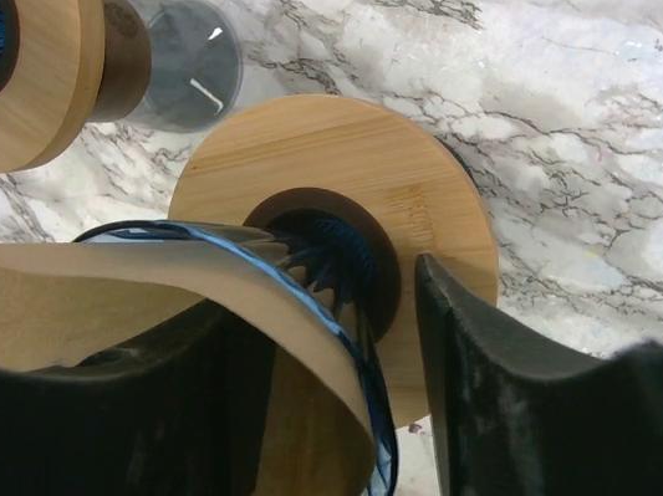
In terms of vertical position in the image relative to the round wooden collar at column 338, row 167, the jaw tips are further down.
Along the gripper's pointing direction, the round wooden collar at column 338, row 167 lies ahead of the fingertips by 27mm.
